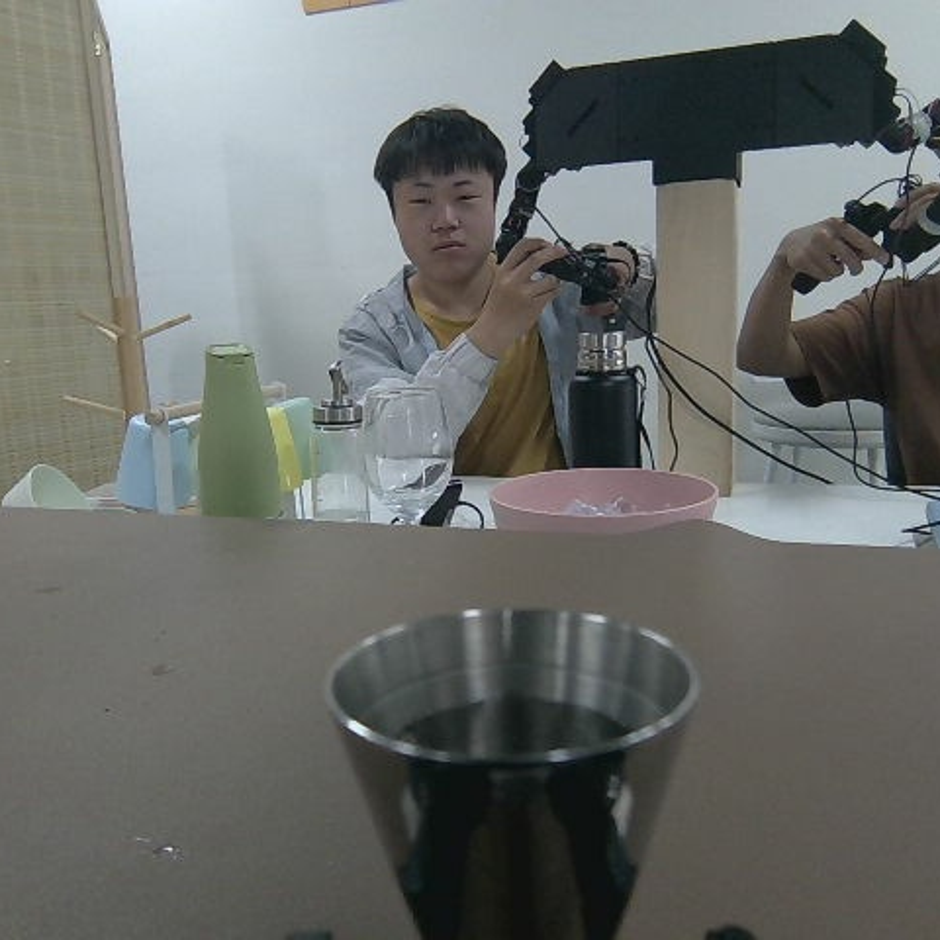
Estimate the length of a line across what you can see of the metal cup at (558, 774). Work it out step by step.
Physical span ≈ 3.8 cm
Opposite edges: (357, 774), (668, 774)
Span in the image = 668 - 357 = 311 px
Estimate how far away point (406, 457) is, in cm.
72.4
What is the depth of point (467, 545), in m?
0.613
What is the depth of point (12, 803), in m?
0.314
